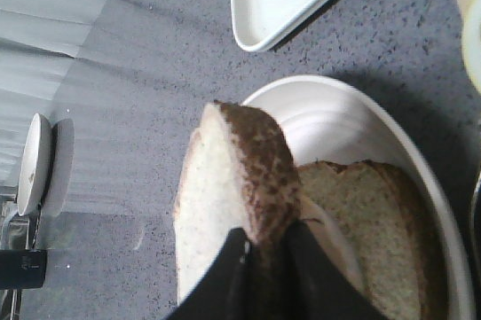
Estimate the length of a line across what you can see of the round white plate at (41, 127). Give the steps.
True span ~ 19.7 cm
Edge pixels: (28, 213), (43, 116)
Apparent span = sqrt((43 - 28)**2 + (213 - 116)**2) = 98 px
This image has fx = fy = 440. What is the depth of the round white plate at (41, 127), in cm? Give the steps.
Distance = focal length * true span / apparent span = 440 * 19.7 / 98 = 88.4 cm
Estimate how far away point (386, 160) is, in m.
0.181
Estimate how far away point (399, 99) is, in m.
0.194
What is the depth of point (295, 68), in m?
0.260
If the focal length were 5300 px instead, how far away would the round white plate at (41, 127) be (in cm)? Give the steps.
Distance = focal length * true span / apparent span = 5300 * 19.7 / 98 = 1065.4 cm
